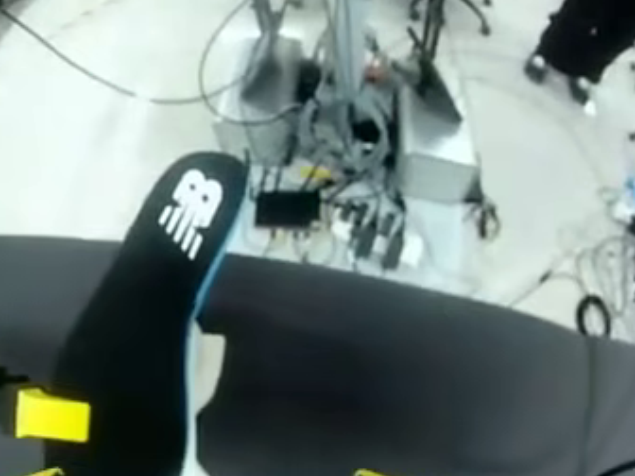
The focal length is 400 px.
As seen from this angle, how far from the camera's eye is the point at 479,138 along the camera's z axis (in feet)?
4.974

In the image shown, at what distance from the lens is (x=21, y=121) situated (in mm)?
1657

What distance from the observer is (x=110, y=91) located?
1.679 m

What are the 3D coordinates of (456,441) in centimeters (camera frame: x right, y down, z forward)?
(16.7, 20.9, 38.5)

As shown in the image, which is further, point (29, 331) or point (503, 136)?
point (503, 136)

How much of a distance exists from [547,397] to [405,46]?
1.722 m

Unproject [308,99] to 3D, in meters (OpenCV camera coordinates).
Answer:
(-0.006, -0.409, 1.131)

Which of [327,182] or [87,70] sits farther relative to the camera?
[87,70]

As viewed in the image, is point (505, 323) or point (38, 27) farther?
point (38, 27)

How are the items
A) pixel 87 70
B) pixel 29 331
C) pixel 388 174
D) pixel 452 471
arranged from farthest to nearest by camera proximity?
1. pixel 87 70
2. pixel 388 174
3. pixel 29 331
4. pixel 452 471

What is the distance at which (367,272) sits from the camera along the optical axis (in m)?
1.142

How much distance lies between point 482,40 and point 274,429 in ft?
7.014

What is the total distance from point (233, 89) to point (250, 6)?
3.764ft

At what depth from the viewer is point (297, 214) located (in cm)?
120.6

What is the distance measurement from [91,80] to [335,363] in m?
1.999

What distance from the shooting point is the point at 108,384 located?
0.568ft

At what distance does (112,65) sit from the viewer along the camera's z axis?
5.806ft

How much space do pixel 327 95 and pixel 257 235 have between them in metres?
0.473

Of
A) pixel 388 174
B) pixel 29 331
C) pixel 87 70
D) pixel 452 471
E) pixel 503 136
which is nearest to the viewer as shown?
pixel 452 471

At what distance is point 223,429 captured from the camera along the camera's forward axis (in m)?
0.385

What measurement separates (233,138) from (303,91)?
258mm

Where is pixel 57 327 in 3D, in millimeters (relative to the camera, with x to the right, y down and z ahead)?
(-335, 107, 429)

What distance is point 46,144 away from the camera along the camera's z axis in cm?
156.9
